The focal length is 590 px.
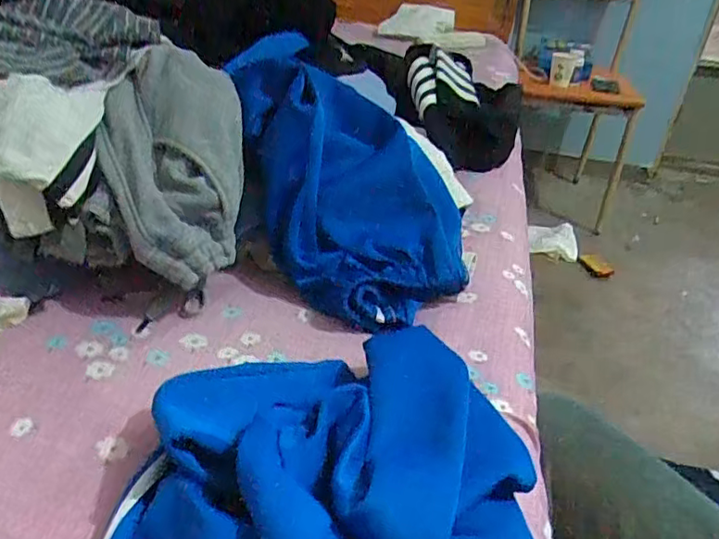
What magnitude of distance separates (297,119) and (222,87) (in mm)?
86

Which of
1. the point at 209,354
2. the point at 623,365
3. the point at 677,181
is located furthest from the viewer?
the point at 677,181

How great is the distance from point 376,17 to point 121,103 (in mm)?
1229

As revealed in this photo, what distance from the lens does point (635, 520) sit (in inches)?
18.02

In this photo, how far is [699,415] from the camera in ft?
4.34

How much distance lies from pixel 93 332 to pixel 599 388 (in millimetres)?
1158

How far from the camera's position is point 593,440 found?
538mm

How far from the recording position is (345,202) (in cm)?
65.0

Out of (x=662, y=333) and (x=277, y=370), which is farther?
(x=662, y=333)

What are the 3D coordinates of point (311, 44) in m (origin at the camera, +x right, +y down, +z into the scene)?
(-0.064, -0.303, 0.793)

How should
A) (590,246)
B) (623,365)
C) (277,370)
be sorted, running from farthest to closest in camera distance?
(590,246)
(623,365)
(277,370)

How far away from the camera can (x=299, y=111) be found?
651 mm

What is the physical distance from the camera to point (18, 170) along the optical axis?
516 millimetres

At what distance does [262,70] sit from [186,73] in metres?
0.08

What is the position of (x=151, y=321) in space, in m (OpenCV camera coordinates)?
(-0.212, 0.053, 0.600)

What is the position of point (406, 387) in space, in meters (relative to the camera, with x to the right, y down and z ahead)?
(0.039, 0.098, 0.488)

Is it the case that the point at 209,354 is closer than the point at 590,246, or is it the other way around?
the point at 209,354

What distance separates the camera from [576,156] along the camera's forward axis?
2324 millimetres

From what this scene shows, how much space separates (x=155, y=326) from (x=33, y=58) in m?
0.30

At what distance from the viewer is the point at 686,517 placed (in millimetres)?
454

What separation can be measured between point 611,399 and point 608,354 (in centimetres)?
13.7

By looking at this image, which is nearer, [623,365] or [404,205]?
[404,205]

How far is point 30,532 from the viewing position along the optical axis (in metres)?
0.41
